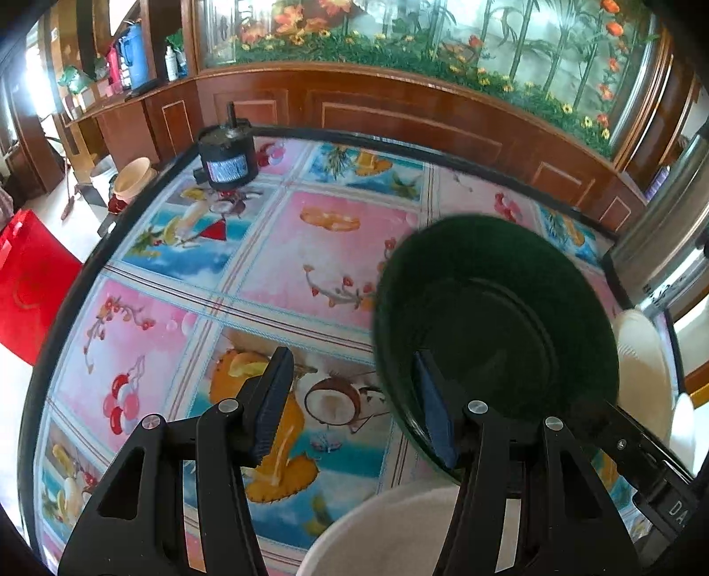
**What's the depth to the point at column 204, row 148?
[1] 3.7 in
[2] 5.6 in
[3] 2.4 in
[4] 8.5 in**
4

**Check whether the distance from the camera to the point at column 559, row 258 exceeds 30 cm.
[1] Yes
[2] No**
2

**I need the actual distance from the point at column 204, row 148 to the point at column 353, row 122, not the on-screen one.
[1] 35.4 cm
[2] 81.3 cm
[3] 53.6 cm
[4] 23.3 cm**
2

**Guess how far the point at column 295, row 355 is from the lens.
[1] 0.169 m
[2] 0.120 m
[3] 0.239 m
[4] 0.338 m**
1

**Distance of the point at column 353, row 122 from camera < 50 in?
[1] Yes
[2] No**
1

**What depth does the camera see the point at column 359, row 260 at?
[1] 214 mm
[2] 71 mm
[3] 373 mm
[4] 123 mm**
1

